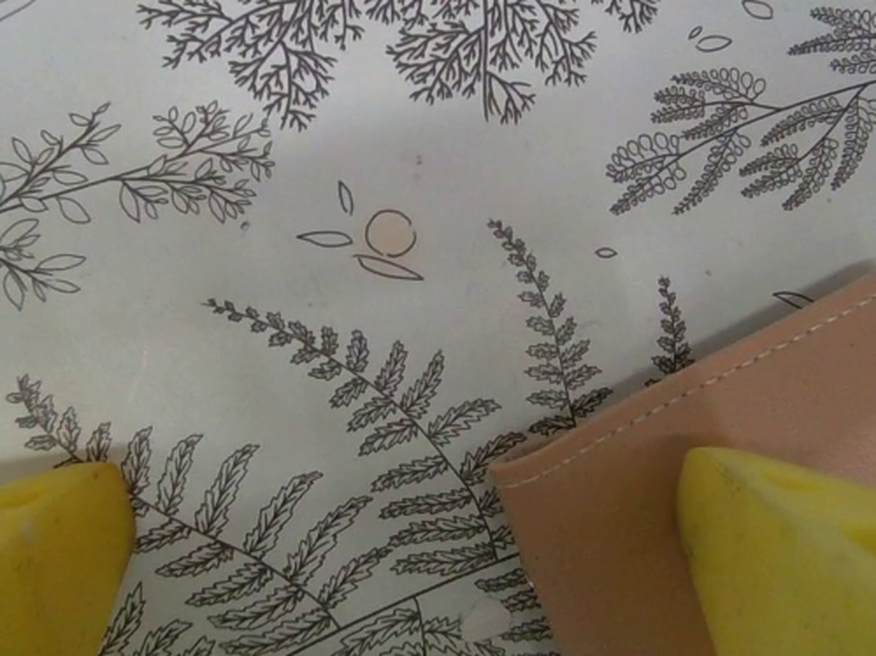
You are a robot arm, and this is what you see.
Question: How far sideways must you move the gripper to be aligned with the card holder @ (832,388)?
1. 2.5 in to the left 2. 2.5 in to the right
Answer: 2

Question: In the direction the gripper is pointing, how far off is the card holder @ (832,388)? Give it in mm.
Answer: 11 mm.

